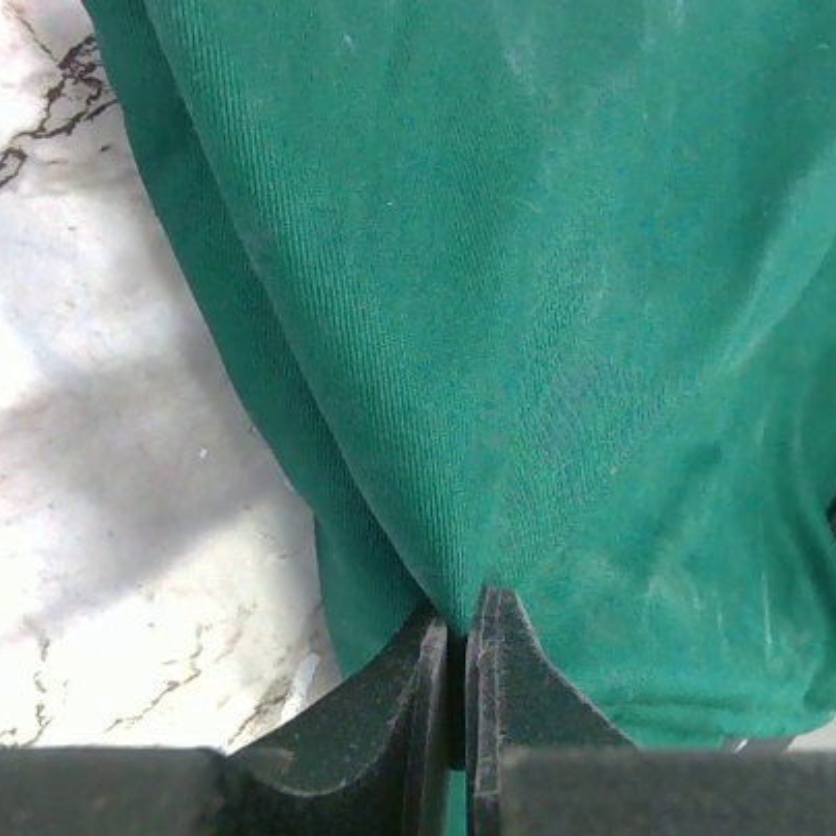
In order to align with the green cloth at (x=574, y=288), should the arm translate left or right?
Options: left | right
right
What is the depth value of the green cloth?
Options: 17.3 cm | 25.1 cm | 53.3 cm | 36.6 cm
17.3 cm
